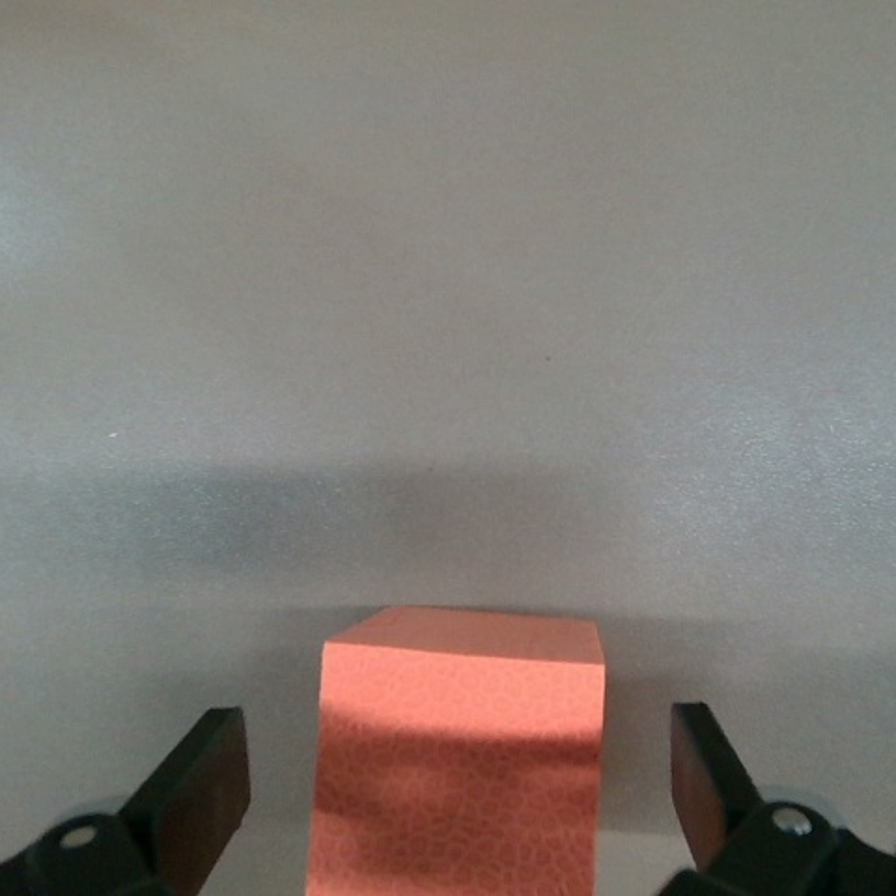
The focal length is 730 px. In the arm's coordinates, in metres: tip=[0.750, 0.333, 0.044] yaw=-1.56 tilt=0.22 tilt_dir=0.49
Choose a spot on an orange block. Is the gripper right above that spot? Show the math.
Orange block: at (460, 732)
Where the gripper would land: (460, 713)
Gap right in the picture ≈ 0.003 m
Gap up in the picture ≈ 0.001 m
Picture right, in the arm's axes = (cos(yaw), sin(yaw)) = (cos(-1.56), sin(-1.56)) = (0.011, -1.000)
Picture up, in the arm's axes = (-sin(yaw), cos(yaw)) = (1.000, 0.011)
Move = gap right * picture right + gap up * picture up = 0.003 * (0.011, -1.000) + 0.001 * (1.000, 0.011) = (0.001, -0.003) m
Target = tip + move = (0.750, 0.333) + (0.001, -0.003) = (0.751, 0.330) m
Distance to move = sqrt(0.001^2 + (-0.003)^2) = 0.003 m
Lined up (within 0.02 m)? 0.003 < 0.02, so yes
